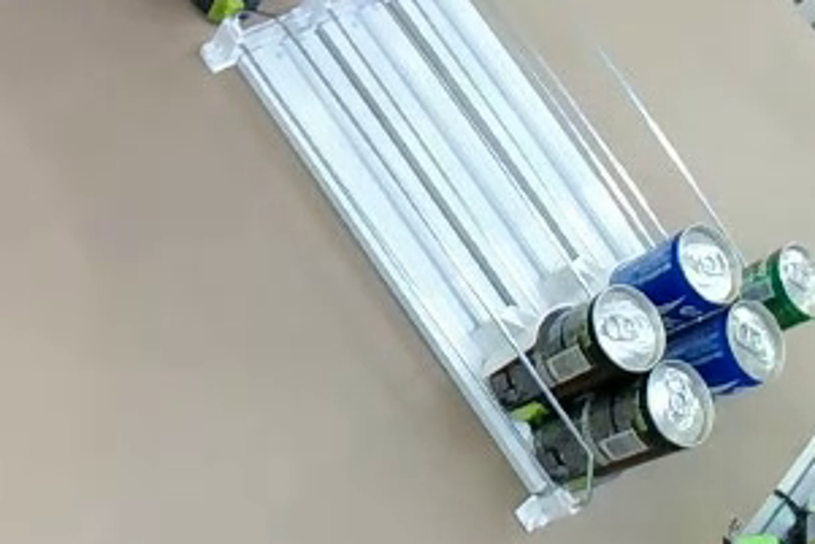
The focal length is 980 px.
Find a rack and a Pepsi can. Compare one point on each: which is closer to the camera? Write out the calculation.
Rack: at (439, 133), depth ≈ 68.5 cm
Pepsi can: at (691, 277), depth ≈ 55.6 cm
Compare the depths: 55.6 < 68.5
Closer to the camera: Pepsi can
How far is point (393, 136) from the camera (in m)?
0.665
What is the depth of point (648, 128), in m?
0.804
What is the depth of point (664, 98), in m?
0.832
